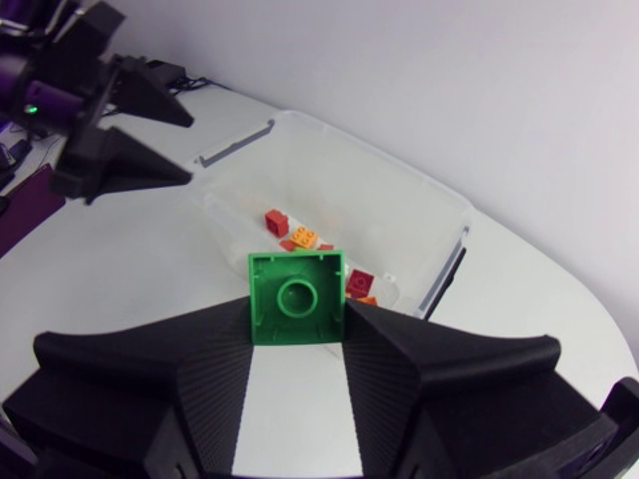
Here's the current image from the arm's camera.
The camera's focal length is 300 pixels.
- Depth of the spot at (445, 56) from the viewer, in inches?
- 16.8 inches
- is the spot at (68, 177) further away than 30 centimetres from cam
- nope
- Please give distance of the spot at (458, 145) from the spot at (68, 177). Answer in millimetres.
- 595 millimetres
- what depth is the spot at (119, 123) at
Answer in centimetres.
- 67.5 centimetres
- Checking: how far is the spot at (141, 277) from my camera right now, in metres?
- 0.398 metres
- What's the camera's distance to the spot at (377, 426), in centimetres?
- 6.4 centimetres
